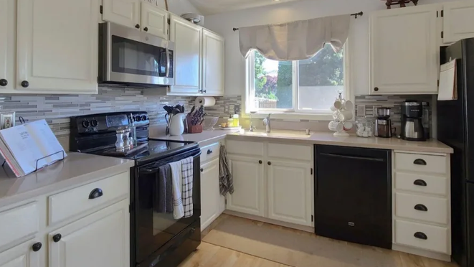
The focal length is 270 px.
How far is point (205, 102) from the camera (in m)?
3.215
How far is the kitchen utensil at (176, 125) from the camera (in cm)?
272.1
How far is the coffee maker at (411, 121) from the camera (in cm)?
242.4
